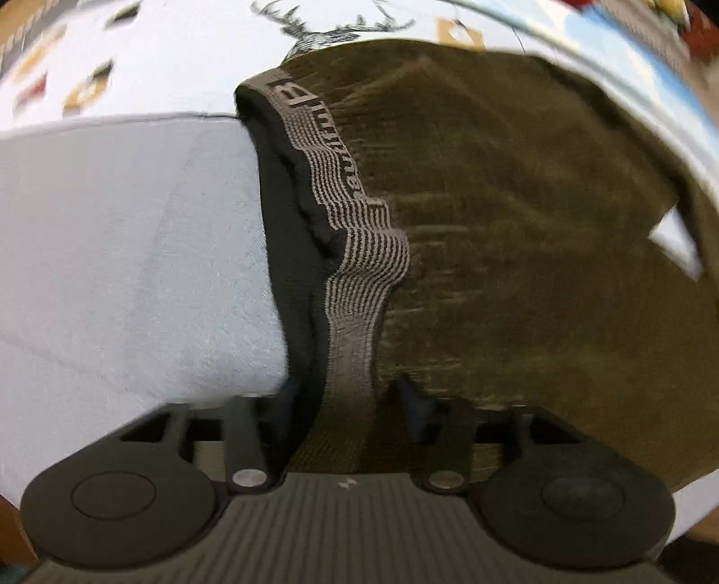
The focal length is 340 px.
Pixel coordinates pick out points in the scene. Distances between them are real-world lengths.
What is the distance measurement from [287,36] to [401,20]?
16.1 centimetres

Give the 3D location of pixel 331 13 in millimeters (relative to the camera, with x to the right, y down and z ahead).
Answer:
(-24, -364, 308)

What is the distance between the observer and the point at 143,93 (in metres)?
0.24

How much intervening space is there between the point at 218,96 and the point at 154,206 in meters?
0.12

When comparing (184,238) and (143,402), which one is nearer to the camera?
(143,402)

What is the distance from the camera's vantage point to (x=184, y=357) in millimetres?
188

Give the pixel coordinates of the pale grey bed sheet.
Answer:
(135, 247)

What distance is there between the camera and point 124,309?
0.19m

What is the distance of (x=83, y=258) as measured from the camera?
19.2 cm

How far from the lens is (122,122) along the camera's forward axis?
22.7 centimetres

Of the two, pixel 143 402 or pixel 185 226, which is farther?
pixel 185 226

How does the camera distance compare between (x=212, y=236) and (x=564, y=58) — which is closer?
(x=212, y=236)

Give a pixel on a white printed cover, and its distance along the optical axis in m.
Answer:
(180, 50), 0.261 m

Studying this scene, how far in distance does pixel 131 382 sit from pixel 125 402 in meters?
0.01

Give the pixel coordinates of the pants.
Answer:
(517, 234)

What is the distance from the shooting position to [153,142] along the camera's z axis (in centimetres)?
22.5

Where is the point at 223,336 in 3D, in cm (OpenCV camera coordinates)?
(-7.8, 2.3, 19.5)

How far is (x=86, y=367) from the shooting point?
174 mm

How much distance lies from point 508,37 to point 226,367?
584mm

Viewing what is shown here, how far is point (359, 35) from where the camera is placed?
0.30 meters
